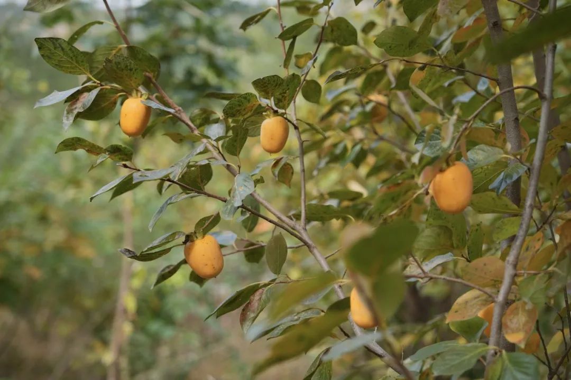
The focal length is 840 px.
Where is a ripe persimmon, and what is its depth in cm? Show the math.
Location: (452, 188)
Edge pixels: (446, 212), (460, 162)
Apparent size = √((460 − 446)² + (212 − 162)²) = 52 px
Physical size ≈ 6.0 cm
Depth = focal length × physical size / apparent size = 840 × 6.0 / 52 = 96.9 cm
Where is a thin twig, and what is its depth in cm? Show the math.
Location: (225, 200)
Edge pixels: (122, 164), (304, 241)
Apparent size = √((304 − 122)² + (241 − 164)²) = 198 px
Physical size ≈ 26.9 cm
Depth = focal length × physical size / apparent size = 840 × 26.9 / 198 = 114.1 cm
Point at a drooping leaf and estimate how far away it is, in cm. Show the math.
Location: (238, 298)
Edge pixels: (205, 320), (273, 280)
Apparent size = √((273 − 205)² + (320 − 280)²) = 79 px
Physical size ≈ 10.7 cm
Depth = focal length × physical size / apparent size = 840 × 10.7 / 79 = 113.8 cm
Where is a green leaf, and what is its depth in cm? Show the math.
Location: (302, 338)
Edge pixels: (254, 370), (346, 309)
Apparent size = √((346 − 254)² + (370 − 309)²) = 110 px
Physical size ≈ 10.4 cm
Depth = focal length × physical size / apparent size = 840 × 10.4 / 110 = 79.4 cm
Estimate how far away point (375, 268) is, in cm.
74.0
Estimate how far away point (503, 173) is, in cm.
108.3
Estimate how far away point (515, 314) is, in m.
0.97
